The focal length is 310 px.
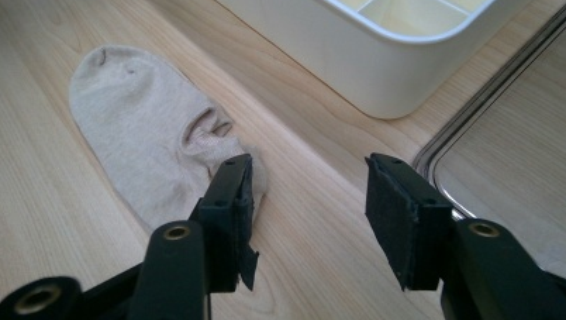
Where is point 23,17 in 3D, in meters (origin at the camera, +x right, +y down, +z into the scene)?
(-0.248, -0.136, 0.290)

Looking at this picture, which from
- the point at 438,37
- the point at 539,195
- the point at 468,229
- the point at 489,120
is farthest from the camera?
the point at 489,120

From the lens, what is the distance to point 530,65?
0.665 feet

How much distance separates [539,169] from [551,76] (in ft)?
0.23

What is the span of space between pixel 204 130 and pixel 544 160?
0.21 m

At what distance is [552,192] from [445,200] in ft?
0.49

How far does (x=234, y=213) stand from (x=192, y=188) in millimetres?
129

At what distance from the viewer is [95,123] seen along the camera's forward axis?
0.22 meters

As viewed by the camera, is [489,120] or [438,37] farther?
[489,120]

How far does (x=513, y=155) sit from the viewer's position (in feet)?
0.59

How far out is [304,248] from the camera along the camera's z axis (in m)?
0.17

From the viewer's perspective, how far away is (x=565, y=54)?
202 mm

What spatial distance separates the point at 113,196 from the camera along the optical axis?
20.1 centimetres

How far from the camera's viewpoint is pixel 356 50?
15.4 cm

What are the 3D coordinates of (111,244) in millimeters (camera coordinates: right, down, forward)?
(-104, 51, 186)

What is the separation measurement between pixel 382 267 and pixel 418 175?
0.10 metres

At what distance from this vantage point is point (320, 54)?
18.8cm

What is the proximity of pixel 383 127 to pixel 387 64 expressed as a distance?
60 millimetres

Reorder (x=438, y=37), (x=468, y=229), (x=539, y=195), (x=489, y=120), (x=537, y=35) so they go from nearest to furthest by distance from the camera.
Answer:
(x=468, y=229) < (x=438, y=37) < (x=539, y=195) < (x=489, y=120) < (x=537, y=35)

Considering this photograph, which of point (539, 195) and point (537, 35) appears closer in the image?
point (539, 195)

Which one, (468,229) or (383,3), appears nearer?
(468,229)

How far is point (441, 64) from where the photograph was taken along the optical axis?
0.15 m

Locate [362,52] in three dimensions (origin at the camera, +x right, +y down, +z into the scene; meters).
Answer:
(0.040, -0.054, 0.153)
